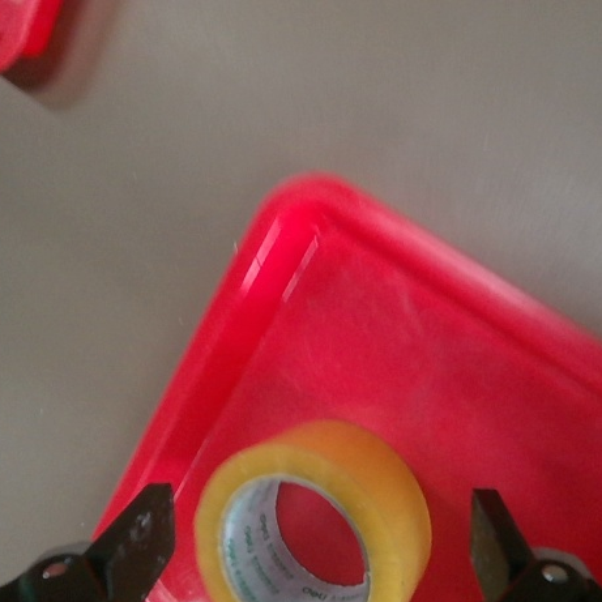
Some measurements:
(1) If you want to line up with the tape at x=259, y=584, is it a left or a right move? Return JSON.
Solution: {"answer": "left"}
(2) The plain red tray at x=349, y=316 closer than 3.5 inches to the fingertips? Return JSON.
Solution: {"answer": false}
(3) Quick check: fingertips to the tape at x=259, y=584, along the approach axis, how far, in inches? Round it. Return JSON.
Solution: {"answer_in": 4}
